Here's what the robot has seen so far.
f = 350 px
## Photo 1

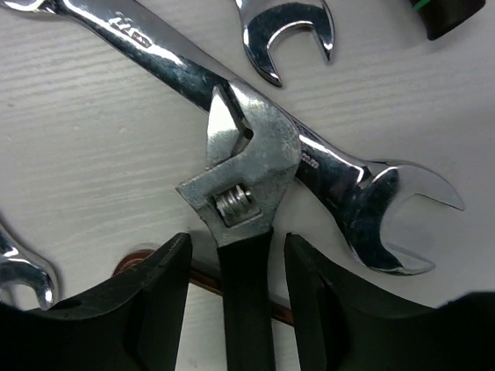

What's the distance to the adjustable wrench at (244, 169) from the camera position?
about 13.0 cm
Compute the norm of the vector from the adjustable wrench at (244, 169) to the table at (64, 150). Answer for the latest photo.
about 7.7 cm
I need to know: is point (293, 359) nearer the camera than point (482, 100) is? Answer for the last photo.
no
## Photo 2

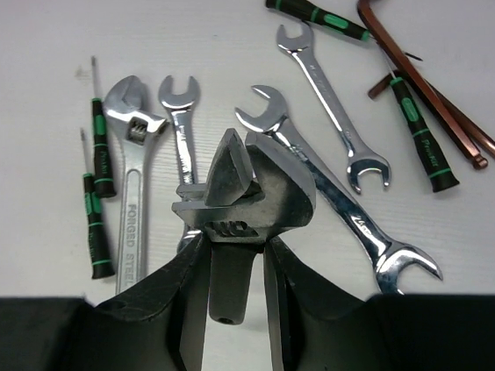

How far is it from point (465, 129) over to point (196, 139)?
about 22.2 cm
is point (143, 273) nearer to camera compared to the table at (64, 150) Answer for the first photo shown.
yes
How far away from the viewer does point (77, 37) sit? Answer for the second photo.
about 35.0 cm
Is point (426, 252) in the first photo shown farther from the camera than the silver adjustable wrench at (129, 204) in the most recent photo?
no
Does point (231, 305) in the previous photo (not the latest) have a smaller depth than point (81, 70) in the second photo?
yes
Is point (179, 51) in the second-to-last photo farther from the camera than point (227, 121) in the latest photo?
no
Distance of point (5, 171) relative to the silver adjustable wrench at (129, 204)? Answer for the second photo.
about 14.2 cm
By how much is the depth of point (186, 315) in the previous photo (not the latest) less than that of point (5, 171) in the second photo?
18.1 cm
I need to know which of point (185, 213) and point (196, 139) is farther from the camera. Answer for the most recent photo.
point (196, 139)
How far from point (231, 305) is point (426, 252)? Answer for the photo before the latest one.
about 8.5 cm
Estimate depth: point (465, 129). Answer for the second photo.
about 27.7 cm
